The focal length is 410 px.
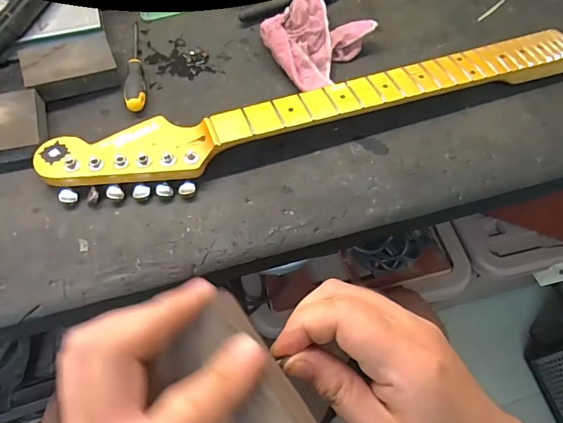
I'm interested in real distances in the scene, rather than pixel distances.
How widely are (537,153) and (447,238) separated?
362 mm

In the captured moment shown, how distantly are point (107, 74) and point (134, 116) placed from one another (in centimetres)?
6.4

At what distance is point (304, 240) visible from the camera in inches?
16.20

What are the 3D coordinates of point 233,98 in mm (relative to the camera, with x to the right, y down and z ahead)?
(-58, -136, 497)

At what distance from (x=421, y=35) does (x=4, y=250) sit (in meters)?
0.562

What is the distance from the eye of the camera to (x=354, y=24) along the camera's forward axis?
0.532m

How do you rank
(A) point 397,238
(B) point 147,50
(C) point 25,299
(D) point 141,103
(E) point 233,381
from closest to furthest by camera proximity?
(E) point 233,381
(C) point 25,299
(D) point 141,103
(B) point 147,50
(A) point 397,238

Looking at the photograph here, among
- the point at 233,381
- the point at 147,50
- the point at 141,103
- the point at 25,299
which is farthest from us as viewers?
the point at 147,50

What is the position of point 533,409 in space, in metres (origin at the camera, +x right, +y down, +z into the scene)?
(0.642, 0.504, 1.060)

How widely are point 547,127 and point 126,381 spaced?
523mm

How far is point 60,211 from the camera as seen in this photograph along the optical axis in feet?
1.365

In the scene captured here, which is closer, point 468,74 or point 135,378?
point 135,378

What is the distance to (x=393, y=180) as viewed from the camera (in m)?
0.448

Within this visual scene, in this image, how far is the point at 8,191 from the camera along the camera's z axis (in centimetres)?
42.5

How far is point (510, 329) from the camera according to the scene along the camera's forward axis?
1.092 m

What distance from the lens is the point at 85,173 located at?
0.412 metres

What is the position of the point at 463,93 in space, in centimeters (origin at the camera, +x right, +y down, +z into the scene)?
(21.6, -13.9, 49.0)

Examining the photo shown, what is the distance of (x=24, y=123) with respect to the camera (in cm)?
43.5

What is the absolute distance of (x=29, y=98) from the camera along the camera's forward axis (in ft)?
1.461

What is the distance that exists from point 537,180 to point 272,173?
0.958 feet

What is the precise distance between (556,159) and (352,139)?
0.227 m

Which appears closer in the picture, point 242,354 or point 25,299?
point 242,354

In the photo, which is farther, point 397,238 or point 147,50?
point 397,238
